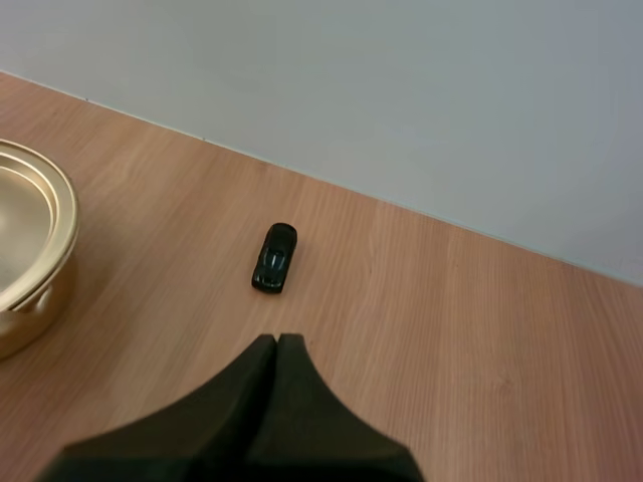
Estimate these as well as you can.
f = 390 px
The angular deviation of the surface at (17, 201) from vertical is 81 deg.
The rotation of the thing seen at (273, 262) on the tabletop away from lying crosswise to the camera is 78 deg.
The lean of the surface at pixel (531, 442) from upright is 90 deg.
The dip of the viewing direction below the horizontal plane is 51 deg.
